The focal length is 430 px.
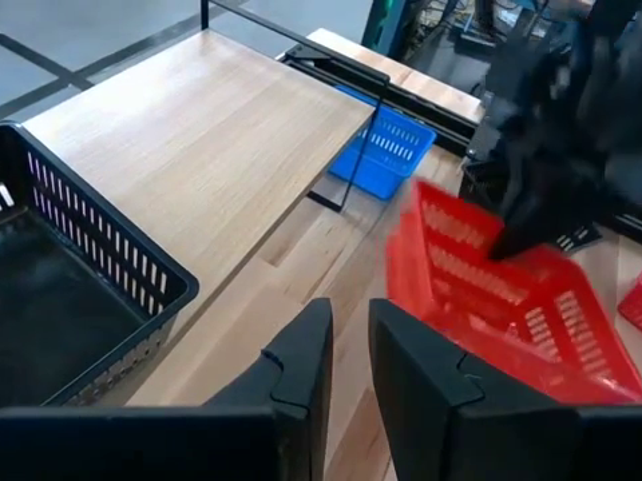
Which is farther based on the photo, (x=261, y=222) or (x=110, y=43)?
(x=110, y=43)

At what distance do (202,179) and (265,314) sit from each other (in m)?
0.16

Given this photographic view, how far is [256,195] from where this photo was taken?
12.22 inches

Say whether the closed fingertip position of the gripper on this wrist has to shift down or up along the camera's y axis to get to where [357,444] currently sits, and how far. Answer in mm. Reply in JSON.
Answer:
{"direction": "down", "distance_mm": 151}

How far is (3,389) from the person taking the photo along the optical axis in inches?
7.96

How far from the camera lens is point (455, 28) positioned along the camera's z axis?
7.834ft

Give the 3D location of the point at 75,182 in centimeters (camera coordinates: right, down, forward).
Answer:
(-12.7, -3.0, 22.2)

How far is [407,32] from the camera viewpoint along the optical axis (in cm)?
190.6

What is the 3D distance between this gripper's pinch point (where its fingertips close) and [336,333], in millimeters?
320

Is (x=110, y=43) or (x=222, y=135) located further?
(x=110, y=43)

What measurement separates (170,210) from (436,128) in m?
0.49

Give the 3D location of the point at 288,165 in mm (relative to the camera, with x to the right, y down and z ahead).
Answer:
(-26, -59, 337)

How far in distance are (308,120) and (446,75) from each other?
2253 millimetres

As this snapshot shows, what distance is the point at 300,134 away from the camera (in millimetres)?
363

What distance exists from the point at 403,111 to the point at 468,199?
210 millimetres

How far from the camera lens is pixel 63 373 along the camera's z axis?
214 mm

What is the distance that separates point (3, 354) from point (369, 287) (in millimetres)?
329

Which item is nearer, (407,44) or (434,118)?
(434,118)

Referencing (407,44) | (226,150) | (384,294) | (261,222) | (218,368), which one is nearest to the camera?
(261,222)

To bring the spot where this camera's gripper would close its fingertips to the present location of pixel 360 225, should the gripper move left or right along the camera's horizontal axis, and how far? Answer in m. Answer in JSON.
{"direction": "right", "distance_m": 0.038}

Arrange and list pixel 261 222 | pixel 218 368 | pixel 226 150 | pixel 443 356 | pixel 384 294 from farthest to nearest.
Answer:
pixel 384 294, pixel 218 368, pixel 226 150, pixel 261 222, pixel 443 356

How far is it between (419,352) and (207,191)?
0.25 m

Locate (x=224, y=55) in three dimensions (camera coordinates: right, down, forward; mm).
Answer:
(-94, -180, 419)

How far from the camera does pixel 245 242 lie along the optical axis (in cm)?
28.3

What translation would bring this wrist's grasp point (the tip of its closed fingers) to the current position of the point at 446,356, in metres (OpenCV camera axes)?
(0.012, 0.000, -0.036)

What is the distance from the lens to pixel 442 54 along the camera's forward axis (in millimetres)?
2462

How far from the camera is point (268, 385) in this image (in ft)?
0.20
